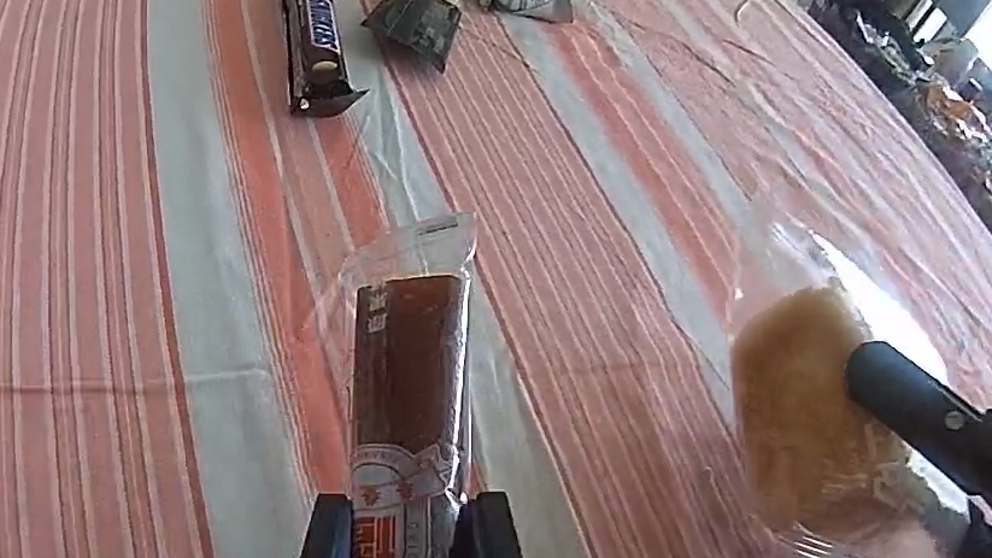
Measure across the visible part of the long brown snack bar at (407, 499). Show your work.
Physical size: about 1.7 cm
Endpoints: (350, 499), (461, 500)
Size in the image = sqrt((461 - 350)^2 + (500 - 499)^2) = 111 px
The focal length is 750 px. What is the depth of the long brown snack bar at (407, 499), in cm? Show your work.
Depth = focal length * physical size / size in the image = 750 * 1.7 / 111 = 11.5 cm
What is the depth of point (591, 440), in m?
0.23
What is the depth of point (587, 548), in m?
0.21
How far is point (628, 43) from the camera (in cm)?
42.8
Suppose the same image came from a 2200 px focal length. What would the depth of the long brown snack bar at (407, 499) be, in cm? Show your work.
Depth = focal length * physical size / size in the image = 2200 * 1.7 / 111 = 33.7 cm
